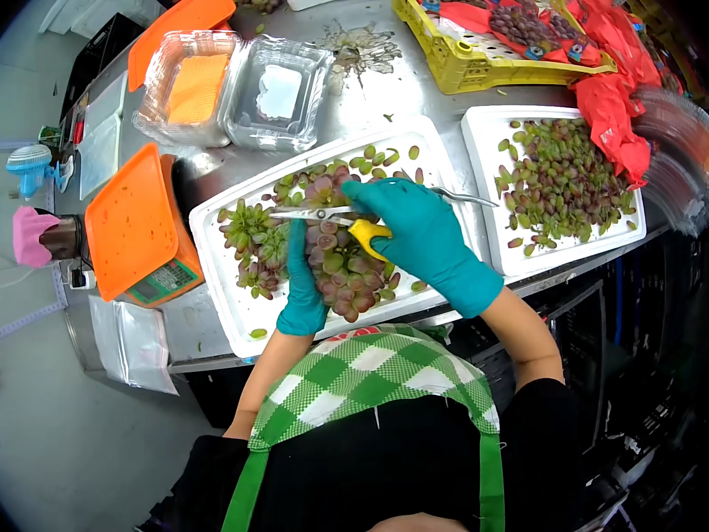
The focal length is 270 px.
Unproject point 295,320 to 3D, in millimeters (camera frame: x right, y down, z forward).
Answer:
(-69, 63, 307)

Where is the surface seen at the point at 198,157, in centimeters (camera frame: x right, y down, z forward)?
(-33.5, -23.8, 48.6)

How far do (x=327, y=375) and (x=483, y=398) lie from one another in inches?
5.22

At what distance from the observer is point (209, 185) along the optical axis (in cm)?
48.3

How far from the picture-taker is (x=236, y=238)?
16.12 inches

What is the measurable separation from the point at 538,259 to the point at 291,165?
47.3 cm

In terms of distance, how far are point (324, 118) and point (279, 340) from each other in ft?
1.29

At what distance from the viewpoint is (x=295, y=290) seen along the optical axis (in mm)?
297

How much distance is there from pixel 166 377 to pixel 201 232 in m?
0.41

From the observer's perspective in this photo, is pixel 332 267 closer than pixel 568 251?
Yes

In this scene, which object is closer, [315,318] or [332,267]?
[332,267]

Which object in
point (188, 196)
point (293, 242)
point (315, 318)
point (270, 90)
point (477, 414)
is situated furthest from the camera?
point (188, 196)

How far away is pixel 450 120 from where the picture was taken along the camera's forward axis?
1.424ft

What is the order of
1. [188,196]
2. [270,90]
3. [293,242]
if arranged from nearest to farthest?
1. [293,242]
2. [270,90]
3. [188,196]

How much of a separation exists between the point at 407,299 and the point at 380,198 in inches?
9.80

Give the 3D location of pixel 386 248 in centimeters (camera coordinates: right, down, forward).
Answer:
(2.9, -1.6, 24.7)

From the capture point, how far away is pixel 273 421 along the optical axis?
181 millimetres

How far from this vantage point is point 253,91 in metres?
0.35

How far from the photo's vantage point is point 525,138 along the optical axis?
0.40 m

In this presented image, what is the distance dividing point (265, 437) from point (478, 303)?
218 mm

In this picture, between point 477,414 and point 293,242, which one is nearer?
point 477,414

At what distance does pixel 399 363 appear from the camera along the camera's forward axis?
0.20 m

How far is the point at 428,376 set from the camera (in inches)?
7.00
